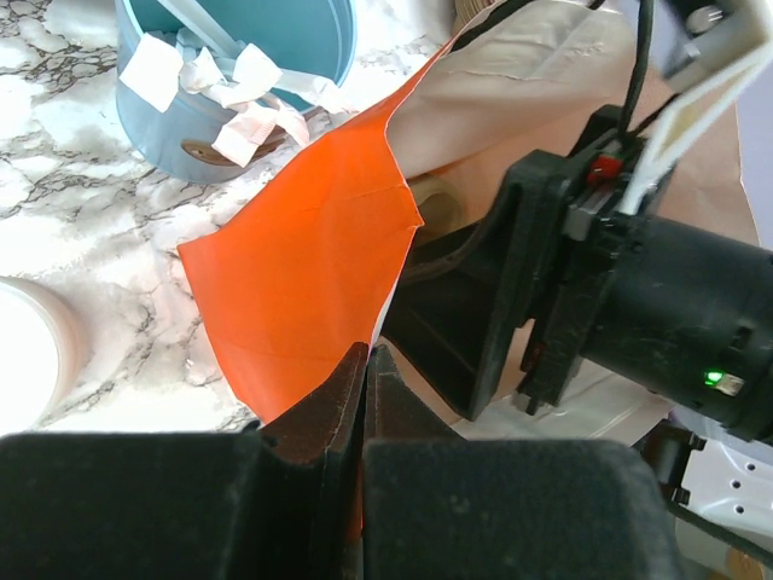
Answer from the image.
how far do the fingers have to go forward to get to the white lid 6.0 cm more.
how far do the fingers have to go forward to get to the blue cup 20.5 cm more.
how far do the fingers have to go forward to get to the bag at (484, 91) 15.7 cm more.
